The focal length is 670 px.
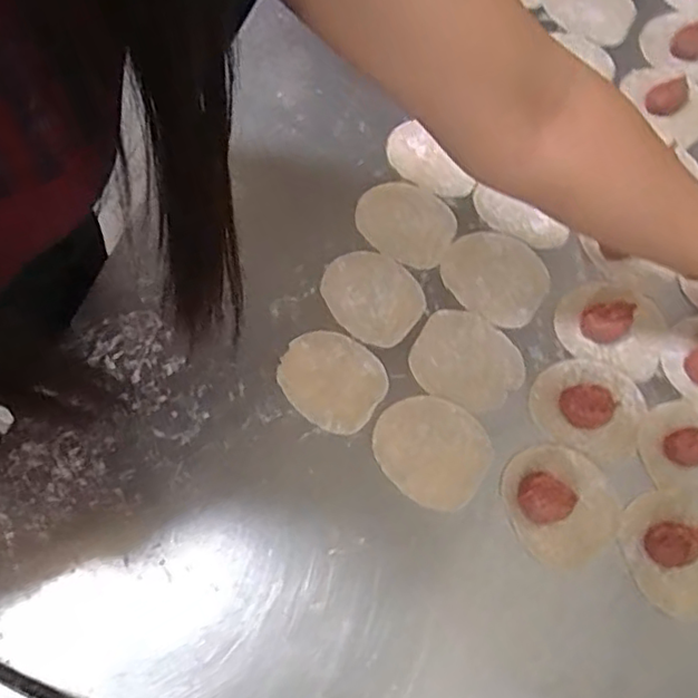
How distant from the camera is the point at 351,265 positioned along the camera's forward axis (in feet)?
1.741

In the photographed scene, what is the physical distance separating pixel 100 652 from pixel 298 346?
9.53 inches

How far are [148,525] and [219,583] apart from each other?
0.062m

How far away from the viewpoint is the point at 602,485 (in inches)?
19.05

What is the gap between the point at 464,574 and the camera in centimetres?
46.0

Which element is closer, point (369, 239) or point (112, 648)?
point (112, 648)

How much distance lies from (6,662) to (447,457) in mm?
313

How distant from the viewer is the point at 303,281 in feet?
1.718

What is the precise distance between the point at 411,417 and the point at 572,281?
0.573ft

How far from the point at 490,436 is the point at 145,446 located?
24.7 centimetres

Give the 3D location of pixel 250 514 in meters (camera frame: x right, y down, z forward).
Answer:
(-0.068, 0.114, 0.463)

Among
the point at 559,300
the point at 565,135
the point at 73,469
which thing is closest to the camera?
the point at 565,135

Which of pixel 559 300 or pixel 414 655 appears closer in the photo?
pixel 414 655

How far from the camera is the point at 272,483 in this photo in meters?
0.472

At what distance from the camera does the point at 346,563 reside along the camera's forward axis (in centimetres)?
45.6

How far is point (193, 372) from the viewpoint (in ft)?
1.618

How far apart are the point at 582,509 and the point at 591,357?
0.116m

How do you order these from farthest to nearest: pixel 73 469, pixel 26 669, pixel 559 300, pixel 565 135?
pixel 559 300, pixel 73 469, pixel 26 669, pixel 565 135

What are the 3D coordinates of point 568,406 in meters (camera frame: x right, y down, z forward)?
(0.162, 0.042, 0.498)

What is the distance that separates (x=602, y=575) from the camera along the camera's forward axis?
46.9 cm

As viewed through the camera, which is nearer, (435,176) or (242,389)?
(242,389)

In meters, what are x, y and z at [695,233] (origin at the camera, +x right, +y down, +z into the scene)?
(0.200, -0.067, 0.388)

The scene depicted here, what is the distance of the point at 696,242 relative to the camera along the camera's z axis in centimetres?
39.3
